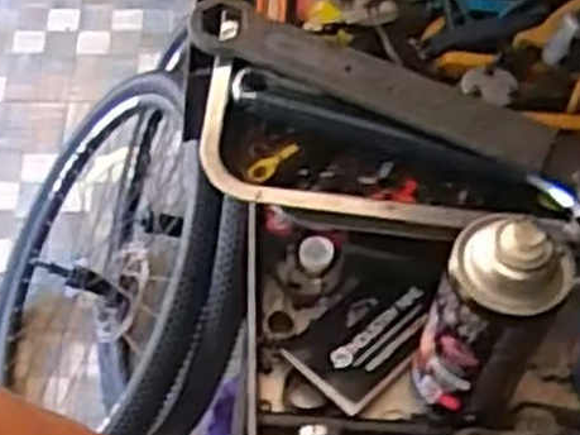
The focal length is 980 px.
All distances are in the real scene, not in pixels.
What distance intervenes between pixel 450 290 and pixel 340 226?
6.01 inches

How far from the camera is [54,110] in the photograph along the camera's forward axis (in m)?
1.912

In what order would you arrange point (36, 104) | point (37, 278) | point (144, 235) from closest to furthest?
point (144, 235), point (37, 278), point (36, 104)

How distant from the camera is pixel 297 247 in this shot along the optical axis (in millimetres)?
716

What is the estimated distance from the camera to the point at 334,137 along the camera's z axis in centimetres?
67.5

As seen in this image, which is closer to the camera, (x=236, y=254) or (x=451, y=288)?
(x=451, y=288)

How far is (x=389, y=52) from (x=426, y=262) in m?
0.150

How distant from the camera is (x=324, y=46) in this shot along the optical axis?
68.5 cm

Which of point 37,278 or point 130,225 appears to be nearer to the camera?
point 130,225

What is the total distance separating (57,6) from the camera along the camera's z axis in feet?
6.873

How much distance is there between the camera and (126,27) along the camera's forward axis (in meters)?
2.060

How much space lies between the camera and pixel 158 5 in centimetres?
207.8

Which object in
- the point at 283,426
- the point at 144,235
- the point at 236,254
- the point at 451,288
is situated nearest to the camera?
the point at 451,288

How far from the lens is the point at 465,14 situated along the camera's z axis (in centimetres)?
76.2

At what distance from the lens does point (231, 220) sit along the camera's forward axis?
1.120 m

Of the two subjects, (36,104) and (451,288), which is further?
(36,104)

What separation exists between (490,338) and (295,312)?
6.95 inches

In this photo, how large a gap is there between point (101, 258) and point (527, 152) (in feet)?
3.227

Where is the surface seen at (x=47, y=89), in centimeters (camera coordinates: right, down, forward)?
(-49.3, -26.1, 195.6)

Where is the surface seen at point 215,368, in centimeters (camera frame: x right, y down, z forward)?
(-8.7, 17.7, 114.3)

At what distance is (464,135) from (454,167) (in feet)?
0.106

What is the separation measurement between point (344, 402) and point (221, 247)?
50.8 centimetres

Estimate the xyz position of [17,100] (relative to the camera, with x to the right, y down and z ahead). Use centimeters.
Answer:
(-55.1, -23.6, 193.8)
